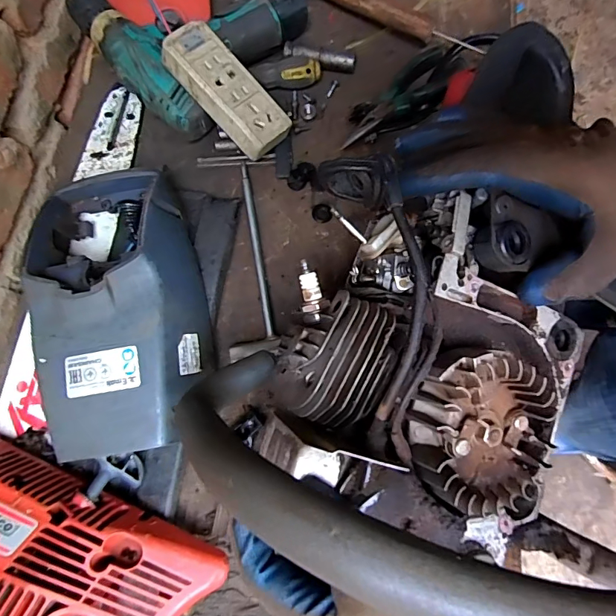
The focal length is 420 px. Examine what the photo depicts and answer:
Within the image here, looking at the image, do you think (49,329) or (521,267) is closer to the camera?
(521,267)

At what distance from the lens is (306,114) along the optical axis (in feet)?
1.466

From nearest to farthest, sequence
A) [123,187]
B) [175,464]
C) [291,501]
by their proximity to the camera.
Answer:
[291,501] < [175,464] < [123,187]

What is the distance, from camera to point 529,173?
0.753 ft

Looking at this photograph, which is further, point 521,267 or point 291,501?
point 521,267

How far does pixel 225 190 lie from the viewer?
43.7 centimetres

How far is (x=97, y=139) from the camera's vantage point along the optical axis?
43.8 cm

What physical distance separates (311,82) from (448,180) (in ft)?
0.903

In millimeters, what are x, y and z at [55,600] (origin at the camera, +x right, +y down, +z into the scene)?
(-161, 187, 271)

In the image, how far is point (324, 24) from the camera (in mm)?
477

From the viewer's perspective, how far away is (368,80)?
1.508ft

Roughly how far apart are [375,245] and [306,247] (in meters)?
0.152

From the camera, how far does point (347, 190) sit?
25.8 centimetres

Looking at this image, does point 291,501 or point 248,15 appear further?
point 248,15

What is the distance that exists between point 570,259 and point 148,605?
0.345 m

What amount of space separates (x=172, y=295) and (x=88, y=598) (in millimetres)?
212

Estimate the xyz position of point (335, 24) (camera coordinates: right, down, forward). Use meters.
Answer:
(0.031, -0.319, 0.476)

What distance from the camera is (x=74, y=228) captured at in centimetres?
39.5

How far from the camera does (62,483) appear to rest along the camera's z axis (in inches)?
12.66

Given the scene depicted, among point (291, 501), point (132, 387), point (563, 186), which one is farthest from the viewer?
point (132, 387)

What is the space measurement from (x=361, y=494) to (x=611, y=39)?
1.502m

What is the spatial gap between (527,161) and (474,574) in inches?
7.88

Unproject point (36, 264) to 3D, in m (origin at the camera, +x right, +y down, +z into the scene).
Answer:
(-0.218, -0.035, 0.341)
